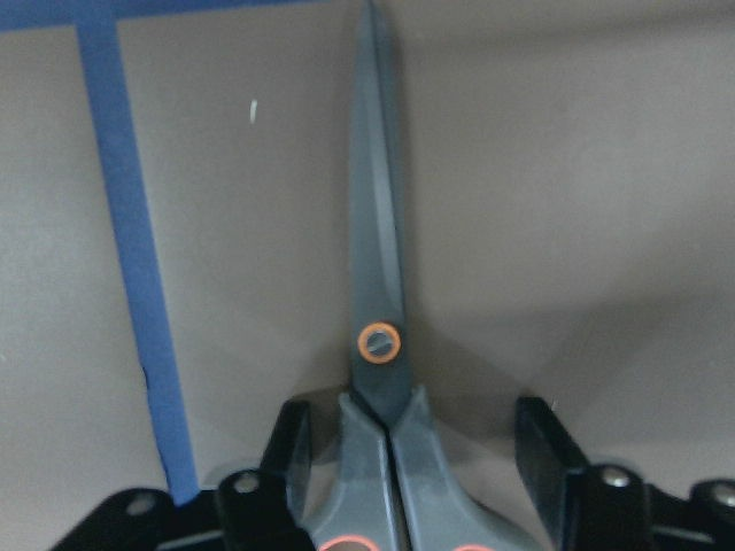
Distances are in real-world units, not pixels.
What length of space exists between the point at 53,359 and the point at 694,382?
181mm

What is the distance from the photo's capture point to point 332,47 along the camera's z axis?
0.437 ft

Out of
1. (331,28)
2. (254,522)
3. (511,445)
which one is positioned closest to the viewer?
(254,522)

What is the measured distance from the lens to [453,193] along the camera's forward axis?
14.0 centimetres

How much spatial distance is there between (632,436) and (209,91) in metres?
0.150

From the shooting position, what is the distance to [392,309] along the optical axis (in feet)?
0.462

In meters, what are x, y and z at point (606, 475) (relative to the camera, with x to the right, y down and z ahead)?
(0.044, 0.038, 0.099)

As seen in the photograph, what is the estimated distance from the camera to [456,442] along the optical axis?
0.153 metres

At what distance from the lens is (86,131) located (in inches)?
5.44

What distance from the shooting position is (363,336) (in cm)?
13.9

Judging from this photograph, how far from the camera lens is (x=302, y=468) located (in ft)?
0.420

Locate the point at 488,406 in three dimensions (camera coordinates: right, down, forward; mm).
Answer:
(33, 38, 151)

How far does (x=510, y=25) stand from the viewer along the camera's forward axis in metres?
0.132

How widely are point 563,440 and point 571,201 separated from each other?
6.1 centimetres

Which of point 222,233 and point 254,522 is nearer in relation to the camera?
point 254,522

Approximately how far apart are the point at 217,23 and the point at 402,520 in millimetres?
138

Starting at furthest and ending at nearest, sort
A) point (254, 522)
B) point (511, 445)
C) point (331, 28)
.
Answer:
point (511, 445)
point (331, 28)
point (254, 522)

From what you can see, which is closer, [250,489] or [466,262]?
[250,489]

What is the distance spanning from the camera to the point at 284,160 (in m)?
0.139

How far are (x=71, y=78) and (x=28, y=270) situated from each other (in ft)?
0.174

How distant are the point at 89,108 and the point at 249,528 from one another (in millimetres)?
112

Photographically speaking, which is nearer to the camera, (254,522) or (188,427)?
(254,522)

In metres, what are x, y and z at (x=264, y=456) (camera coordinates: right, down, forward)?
(-0.024, 0.040, 0.116)
